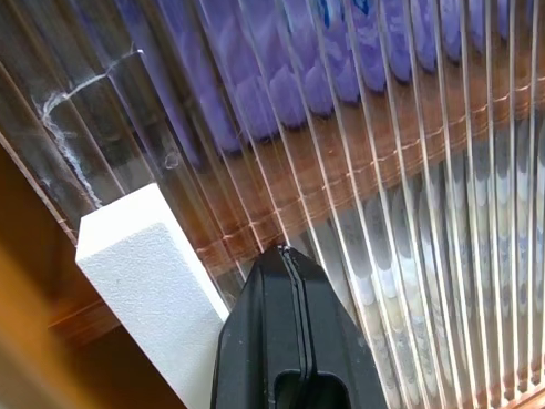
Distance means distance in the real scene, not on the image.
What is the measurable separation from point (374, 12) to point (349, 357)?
0.252 ft

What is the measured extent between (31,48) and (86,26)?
0.01 metres

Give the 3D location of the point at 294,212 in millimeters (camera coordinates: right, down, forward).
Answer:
(6, 2, 116)

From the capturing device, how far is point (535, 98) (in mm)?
126

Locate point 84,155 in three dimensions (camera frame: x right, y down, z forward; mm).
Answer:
(-40, -10, 93)

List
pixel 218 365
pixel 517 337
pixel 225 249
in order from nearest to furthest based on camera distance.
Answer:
pixel 218 365, pixel 225 249, pixel 517 337

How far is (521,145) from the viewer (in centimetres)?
13.1

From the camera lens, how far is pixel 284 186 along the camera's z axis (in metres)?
0.11

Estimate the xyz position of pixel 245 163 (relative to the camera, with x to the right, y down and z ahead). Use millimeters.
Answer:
(-7, -10, 106)

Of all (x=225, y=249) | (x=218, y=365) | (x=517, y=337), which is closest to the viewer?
(x=218, y=365)

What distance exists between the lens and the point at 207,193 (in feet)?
0.34

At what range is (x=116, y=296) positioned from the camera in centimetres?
8.1

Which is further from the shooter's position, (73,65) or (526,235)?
(526,235)

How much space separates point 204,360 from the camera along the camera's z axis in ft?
0.29

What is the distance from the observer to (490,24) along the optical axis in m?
0.11

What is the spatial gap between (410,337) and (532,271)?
0.05 m

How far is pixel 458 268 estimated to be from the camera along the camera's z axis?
5.55 inches

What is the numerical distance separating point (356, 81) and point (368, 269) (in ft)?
0.19

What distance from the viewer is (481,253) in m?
0.14

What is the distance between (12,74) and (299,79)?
0.06 m

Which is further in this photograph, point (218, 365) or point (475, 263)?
point (475, 263)

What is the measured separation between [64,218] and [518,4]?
0.400 ft
